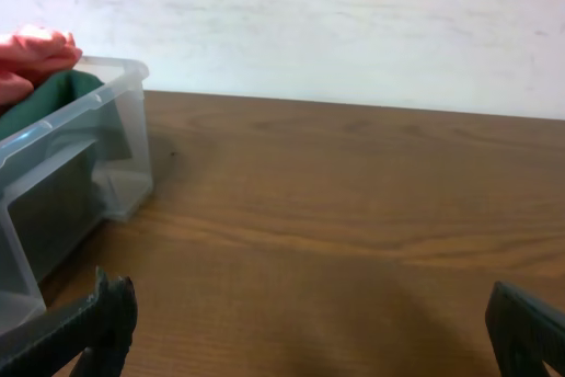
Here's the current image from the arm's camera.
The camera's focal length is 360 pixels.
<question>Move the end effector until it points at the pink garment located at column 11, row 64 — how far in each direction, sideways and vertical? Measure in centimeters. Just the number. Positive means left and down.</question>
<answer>24.0, -3.8</answer>
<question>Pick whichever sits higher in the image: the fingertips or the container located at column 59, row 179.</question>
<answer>the container located at column 59, row 179</answer>
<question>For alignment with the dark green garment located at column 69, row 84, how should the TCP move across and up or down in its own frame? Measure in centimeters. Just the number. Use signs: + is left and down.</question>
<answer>21.2, -1.8</answer>
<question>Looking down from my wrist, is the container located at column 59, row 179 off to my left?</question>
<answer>yes</answer>
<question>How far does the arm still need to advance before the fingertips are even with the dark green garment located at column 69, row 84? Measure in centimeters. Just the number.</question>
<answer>23.9</answer>
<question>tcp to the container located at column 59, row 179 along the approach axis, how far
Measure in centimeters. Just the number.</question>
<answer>17.6</answer>
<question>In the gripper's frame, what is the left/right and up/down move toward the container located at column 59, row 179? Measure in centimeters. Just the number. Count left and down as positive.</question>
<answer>19.7, 4.4</answer>
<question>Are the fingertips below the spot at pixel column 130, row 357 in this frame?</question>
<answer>no</answer>
